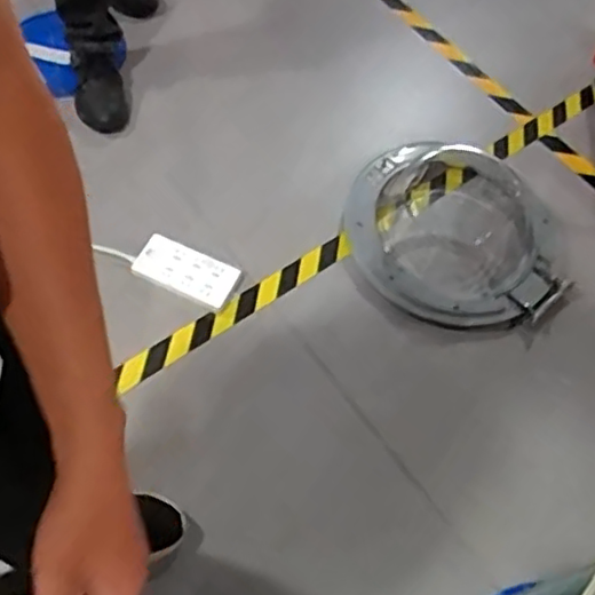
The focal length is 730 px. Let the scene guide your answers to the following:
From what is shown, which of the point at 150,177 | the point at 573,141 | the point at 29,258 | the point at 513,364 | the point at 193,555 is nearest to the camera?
the point at 29,258

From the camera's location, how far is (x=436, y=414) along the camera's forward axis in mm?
1303

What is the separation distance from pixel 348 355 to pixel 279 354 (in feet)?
0.41

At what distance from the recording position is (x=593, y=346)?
4.472 feet

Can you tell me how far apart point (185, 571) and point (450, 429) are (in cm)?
49.6

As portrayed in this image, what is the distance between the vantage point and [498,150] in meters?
1.67

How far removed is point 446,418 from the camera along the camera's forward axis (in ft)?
4.26

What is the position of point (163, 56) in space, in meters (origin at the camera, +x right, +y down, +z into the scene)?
(-0.308, -0.553, 1.633)

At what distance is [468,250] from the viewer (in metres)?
1.53

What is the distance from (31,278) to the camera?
392 mm

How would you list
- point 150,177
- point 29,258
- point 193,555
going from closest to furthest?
point 29,258
point 193,555
point 150,177

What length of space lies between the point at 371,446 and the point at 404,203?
0.48 metres

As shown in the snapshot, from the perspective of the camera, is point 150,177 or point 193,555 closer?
point 193,555

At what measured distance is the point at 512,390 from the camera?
1.31 metres

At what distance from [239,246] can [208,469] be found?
1.468ft

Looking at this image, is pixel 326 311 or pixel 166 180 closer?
pixel 326 311

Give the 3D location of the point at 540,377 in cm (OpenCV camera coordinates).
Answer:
(43.5, 13.9, 133.1)

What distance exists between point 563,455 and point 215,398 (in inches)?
23.66

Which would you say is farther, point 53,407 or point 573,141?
point 573,141

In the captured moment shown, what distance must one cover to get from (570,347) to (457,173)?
42.6cm

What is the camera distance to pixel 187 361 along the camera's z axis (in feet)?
4.41

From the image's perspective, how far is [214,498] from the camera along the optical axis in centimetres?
125.0

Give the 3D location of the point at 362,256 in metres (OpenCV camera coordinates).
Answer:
(0.125, -0.082, 1.420)
